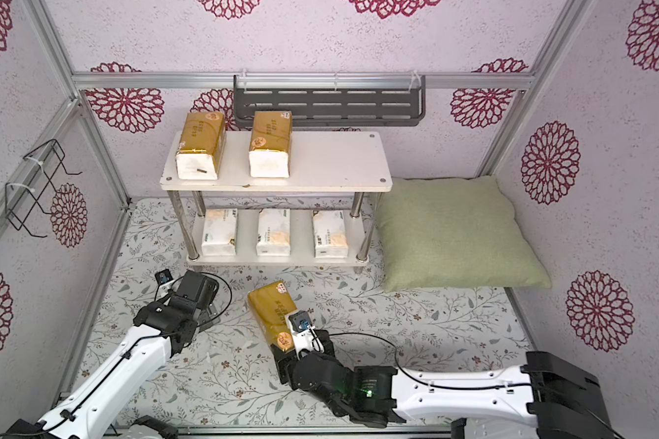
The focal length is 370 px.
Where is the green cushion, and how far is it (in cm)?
(464, 232), 97.4 cm
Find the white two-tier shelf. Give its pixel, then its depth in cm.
(314, 216), 103.9 cm
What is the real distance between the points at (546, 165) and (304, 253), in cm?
66.7
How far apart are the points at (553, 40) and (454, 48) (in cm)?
21.9
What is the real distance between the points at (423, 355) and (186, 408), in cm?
57.5
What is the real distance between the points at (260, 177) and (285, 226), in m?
0.253
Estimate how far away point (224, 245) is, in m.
0.976
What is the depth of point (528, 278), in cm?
93.7
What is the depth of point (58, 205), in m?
0.925
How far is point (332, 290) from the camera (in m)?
1.017
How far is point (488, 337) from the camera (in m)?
0.932
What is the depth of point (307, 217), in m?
1.062
